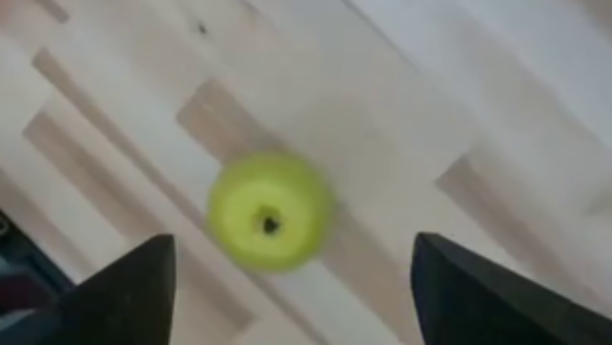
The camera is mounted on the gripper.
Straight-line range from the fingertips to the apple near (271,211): 18.9 centimeters.
